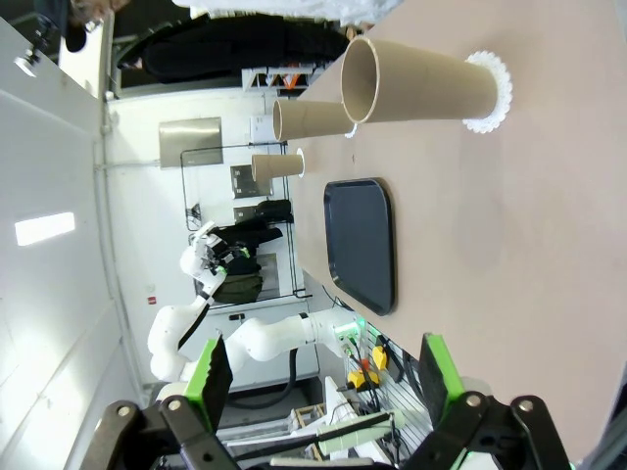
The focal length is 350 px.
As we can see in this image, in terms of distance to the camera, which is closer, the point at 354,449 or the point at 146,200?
the point at 354,449

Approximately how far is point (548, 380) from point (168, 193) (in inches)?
178.66

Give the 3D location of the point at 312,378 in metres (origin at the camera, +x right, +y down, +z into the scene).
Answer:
(-0.055, 1.904, 4.981)

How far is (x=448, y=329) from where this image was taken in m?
0.487

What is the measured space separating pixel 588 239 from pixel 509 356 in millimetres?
177

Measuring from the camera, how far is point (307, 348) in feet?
15.550

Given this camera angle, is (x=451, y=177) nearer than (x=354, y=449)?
Yes

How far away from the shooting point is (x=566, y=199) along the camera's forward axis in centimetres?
27.3

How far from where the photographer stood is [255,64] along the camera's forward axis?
90.88 inches

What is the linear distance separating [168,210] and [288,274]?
1.784 meters

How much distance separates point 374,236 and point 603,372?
487mm

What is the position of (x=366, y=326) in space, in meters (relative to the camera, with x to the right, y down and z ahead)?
(0.163, 0.248, 1.107)

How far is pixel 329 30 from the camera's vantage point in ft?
7.871

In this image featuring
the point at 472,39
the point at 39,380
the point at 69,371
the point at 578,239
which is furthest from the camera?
the point at 69,371

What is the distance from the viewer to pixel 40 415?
164.9 centimetres

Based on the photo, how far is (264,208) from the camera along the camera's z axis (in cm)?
433.1

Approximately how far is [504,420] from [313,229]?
1.008 metres

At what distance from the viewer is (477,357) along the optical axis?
424 mm

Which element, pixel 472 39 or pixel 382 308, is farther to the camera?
pixel 382 308

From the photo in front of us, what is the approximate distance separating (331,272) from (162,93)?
14.061 ft

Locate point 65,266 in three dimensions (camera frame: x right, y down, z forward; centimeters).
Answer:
(-224.3, 16.3, 262.9)

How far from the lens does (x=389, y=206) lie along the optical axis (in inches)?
23.78

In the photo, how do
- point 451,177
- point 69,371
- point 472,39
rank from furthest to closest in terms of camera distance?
point 69,371
point 451,177
point 472,39
